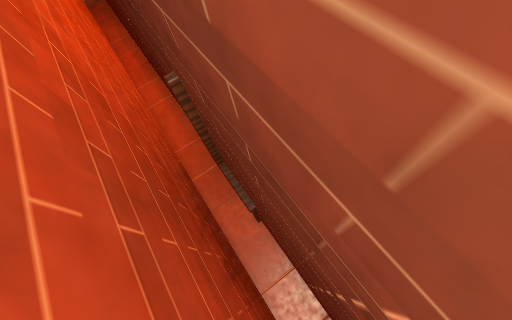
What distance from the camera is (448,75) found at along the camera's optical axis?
84 mm

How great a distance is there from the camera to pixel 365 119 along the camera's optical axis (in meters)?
0.14

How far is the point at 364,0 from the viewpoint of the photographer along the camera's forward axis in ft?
0.31

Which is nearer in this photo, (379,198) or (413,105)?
(413,105)

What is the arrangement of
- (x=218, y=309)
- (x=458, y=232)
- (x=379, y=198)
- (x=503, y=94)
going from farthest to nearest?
(x=218, y=309) > (x=379, y=198) > (x=458, y=232) > (x=503, y=94)

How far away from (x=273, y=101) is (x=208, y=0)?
0.389 feet

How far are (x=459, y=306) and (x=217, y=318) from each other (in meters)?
0.61

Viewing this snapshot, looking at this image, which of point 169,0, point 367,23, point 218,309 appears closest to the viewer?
point 367,23

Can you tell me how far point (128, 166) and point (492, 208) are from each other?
0.80 m

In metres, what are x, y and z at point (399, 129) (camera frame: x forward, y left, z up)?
(0.118, -0.073, 0.016)

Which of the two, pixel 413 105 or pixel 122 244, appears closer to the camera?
pixel 413 105

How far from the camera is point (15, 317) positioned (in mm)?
200

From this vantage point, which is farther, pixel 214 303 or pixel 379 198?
pixel 214 303

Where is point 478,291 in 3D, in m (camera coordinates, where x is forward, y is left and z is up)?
(0.138, -0.133, -0.079)

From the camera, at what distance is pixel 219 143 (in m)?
1.05

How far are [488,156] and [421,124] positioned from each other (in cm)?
2.6

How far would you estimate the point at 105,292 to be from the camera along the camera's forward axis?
31.2 centimetres

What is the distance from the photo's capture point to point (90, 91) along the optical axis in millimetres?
853

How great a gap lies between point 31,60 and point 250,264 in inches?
63.89

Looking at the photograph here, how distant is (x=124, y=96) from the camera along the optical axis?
1.52m

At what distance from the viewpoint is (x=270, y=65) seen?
0.646 feet

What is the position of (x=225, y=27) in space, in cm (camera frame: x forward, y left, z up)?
(23.2, 3.1, 13.3)

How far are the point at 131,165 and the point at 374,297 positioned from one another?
739 millimetres
